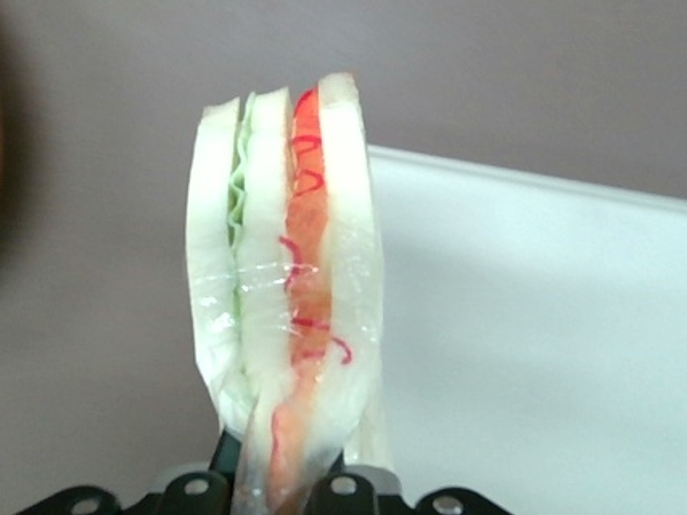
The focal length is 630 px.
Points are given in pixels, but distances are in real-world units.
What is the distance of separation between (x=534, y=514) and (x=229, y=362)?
1.242ft

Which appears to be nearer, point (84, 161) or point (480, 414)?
point (84, 161)

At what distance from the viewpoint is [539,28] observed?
0.378 m

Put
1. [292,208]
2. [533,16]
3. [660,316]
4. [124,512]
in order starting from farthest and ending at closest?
[660,316], [533,16], [292,208], [124,512]

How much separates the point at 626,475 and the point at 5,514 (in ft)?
1.438

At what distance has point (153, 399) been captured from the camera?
42.8cm

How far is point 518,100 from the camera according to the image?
38.7 cm

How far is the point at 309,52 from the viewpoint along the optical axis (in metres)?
0.381

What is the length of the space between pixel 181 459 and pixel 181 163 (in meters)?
0.205

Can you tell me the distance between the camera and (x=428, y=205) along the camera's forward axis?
399 mm

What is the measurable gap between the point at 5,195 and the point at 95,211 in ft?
0.194

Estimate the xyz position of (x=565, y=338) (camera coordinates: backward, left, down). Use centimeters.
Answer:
(-41.6, -14.7, 5.4)

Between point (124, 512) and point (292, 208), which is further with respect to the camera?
point (292, 208)

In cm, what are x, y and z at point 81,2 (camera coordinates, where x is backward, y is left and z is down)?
(-37.5, 16.1, -15.7)

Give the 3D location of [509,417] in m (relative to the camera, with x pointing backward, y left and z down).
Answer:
(-0.428, -0.112, 0.108)

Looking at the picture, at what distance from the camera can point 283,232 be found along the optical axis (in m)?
0.140

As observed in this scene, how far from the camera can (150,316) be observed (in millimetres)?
416

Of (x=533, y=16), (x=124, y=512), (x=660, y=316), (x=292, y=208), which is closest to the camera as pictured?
(x=124, y=512)

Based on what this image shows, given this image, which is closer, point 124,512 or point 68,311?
point 124,512

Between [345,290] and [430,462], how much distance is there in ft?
1.092

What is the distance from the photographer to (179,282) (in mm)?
411

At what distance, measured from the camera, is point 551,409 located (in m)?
0.426

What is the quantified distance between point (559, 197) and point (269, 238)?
30.3cm
